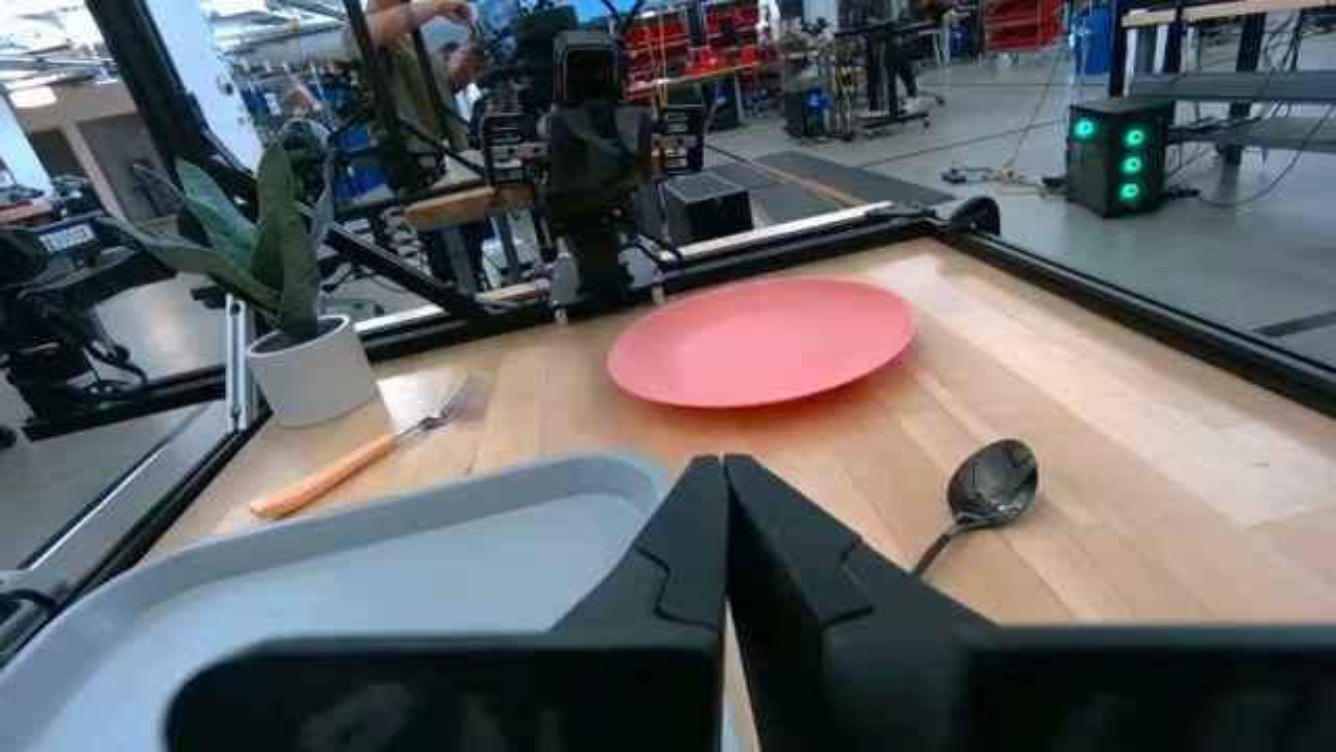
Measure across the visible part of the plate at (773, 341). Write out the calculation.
Physical size ≈ 25.0 cm
Edges: (608, 364), (916, 320)
Size in the image = √((916 − 608)² + (364 − 320)²) = 311 px
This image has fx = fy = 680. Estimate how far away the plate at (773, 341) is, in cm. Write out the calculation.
Distance from the camera = focal length × physical size ÷ size in the image = 680 × 25.0 ÷ 311 = 54.7 cm
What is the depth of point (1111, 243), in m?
2.803
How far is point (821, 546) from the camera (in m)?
0.075
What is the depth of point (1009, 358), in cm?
48.0
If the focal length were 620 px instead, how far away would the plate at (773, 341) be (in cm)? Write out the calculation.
Distance from the camera = focal length × physical size ÷ size in the image = 620 × 25.0 ÷ 311 = 49.8 cm
